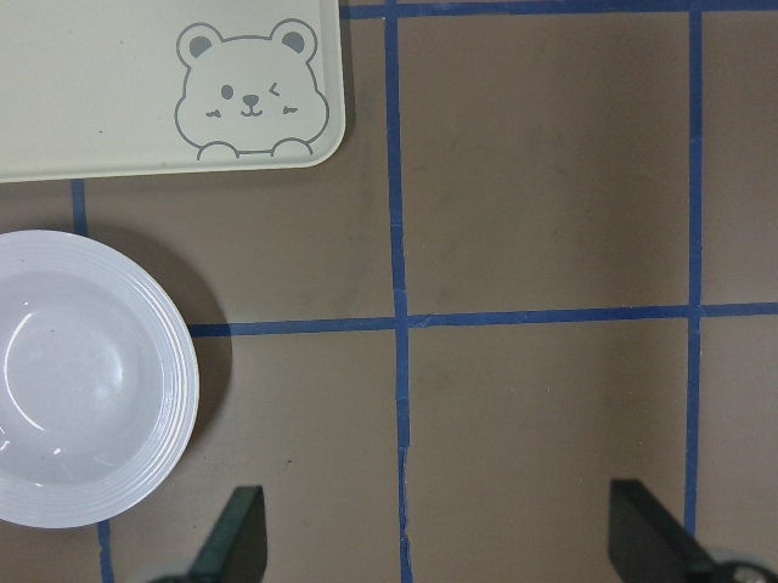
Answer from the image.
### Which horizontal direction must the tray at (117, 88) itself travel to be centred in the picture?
Right

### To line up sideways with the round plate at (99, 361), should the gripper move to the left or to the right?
Left

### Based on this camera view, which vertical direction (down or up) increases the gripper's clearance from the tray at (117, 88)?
Down

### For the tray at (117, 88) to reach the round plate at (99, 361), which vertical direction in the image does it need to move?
Down

